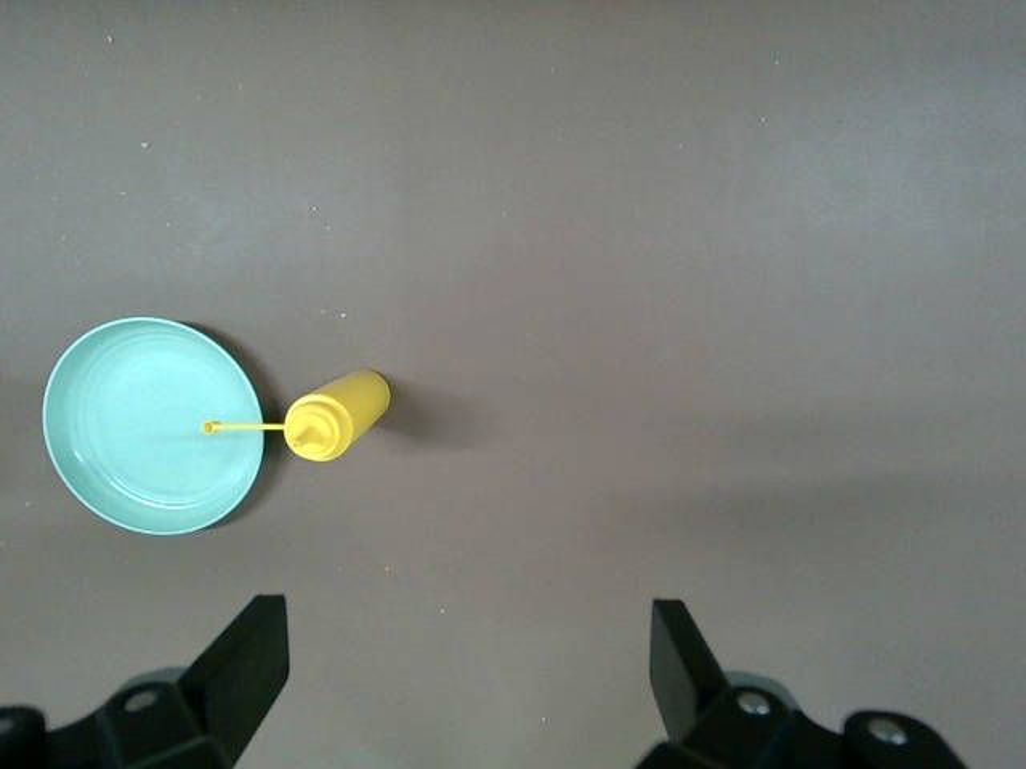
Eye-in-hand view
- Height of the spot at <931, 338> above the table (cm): 0.0
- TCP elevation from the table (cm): 40.3
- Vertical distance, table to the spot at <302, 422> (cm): 14.9
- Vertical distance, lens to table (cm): 55.5
